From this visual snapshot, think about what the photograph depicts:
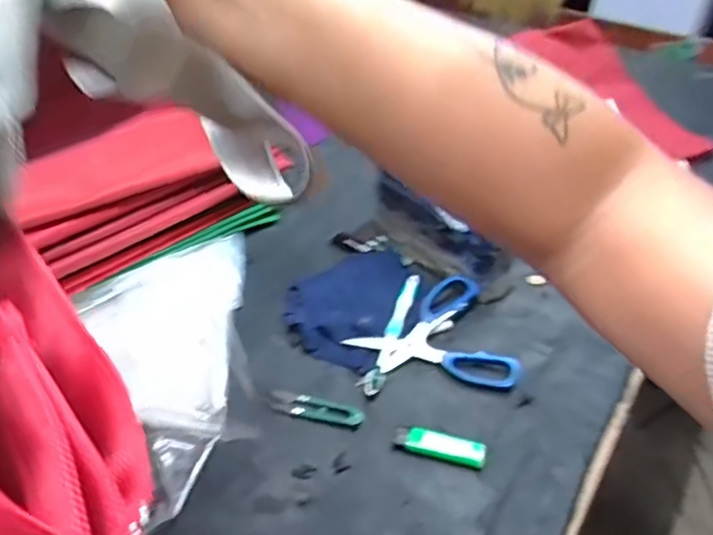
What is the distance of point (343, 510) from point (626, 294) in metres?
0.354

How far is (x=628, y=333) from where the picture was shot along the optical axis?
0.251 metres

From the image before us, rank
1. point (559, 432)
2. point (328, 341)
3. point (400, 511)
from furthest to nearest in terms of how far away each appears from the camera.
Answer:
point (328, 341), point (559, 432), point (400, 511)

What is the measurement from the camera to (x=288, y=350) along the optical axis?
628 millimetres

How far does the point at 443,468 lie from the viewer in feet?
1.748

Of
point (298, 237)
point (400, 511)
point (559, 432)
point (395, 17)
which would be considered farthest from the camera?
point (298, 237)

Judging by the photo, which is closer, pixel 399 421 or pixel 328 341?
pixel 399 421

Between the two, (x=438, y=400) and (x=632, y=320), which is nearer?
(x=632, y=320)

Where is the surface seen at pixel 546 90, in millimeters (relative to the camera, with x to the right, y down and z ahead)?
(78, -73, 246)

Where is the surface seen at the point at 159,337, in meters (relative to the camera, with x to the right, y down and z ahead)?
(-0.214, 0.076, 0.638)

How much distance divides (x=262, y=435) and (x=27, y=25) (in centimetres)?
46.3

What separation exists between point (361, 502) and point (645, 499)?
2.700 feet

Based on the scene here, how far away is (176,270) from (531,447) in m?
0.439

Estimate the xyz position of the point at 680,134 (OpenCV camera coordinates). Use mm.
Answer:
(493, -203, 920)

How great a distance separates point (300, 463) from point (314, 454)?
0.015m

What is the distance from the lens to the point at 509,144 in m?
0.251

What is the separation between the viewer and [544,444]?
558 mm

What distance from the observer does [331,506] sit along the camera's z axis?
512 millimetres

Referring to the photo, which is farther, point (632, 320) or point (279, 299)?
point (279, 299)

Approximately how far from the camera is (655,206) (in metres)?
0.275

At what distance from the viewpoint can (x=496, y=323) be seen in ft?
2.187

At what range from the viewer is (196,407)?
0.579 metres

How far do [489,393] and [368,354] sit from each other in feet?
0.422
